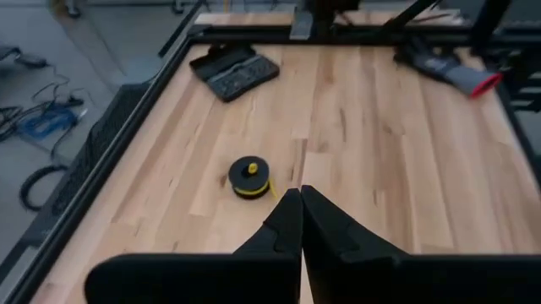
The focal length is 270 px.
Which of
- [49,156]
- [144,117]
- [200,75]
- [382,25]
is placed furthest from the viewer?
[49,156]

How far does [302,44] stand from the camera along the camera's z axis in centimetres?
72.7

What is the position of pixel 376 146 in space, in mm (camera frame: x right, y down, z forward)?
(191, -15, 503)

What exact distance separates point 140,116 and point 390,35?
629 mm

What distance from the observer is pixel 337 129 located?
0.536 metres

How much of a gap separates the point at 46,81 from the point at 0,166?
87.9 centimetres

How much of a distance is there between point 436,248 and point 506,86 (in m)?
0.572

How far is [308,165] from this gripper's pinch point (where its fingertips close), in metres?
0.383

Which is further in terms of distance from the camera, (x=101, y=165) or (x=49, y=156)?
(x=49, y=156)

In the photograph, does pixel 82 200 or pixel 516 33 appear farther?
pixel 516 33

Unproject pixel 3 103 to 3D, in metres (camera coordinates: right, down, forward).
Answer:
(-2.012, -0.382, 2.030)

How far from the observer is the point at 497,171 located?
1.474 ft

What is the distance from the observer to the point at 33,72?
2.267m

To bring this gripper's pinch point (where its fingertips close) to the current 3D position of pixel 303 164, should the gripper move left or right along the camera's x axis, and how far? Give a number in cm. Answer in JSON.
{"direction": "right", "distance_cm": 4.4}

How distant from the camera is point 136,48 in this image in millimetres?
2381

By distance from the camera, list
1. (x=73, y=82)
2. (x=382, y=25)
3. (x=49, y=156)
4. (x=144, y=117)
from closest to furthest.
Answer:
(x=144, y=117) → (x=382, y=25) → (x=49, y=156) → (x=73, y=82)

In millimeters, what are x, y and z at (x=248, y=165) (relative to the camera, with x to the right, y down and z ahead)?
(-41, 19, 455)

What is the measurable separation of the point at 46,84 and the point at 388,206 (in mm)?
2700

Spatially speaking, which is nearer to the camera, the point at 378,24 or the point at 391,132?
the point at 391,132

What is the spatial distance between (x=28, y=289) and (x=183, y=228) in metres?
0.223

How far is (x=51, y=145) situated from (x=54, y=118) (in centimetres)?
28.6

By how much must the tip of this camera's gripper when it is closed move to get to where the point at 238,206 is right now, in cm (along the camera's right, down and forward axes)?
(-6.6, 6.6, 34.0)

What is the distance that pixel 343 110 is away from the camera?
56.7cm

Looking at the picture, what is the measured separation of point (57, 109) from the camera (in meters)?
1.942

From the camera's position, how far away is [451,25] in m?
0.690

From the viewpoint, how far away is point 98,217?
456 millimetres

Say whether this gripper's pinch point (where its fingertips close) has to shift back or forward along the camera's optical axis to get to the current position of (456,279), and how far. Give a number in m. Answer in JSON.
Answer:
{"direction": "back", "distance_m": 0.074}
